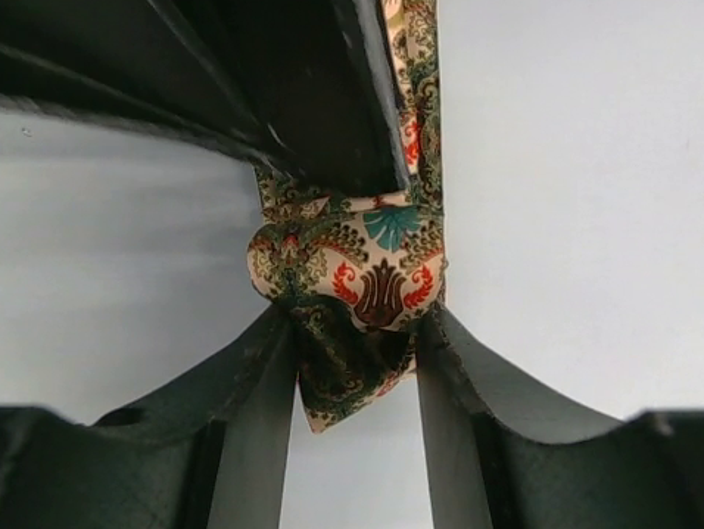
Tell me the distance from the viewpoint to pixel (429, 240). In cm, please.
11.6 centimetres.
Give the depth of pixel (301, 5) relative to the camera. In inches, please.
2.9 inches.
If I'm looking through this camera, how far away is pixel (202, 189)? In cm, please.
14.5 centimetres.
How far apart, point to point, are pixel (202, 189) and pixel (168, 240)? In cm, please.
1.7 centimetres.
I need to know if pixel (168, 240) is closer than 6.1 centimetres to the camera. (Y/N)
N.
